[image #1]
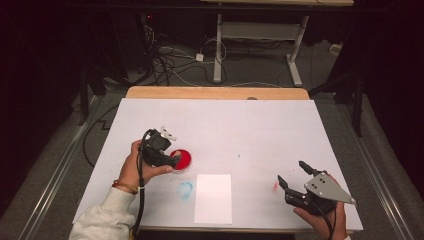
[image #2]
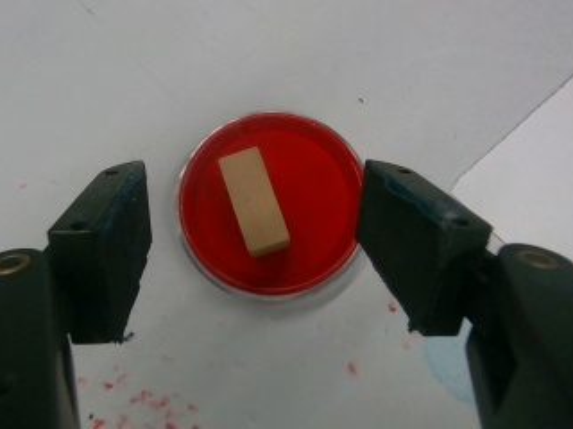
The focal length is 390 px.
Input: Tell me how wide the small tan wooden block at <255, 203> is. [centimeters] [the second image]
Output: 1.5
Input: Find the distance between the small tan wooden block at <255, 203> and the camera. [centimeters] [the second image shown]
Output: 13.4
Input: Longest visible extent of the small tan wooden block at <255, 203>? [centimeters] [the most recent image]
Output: 3.7
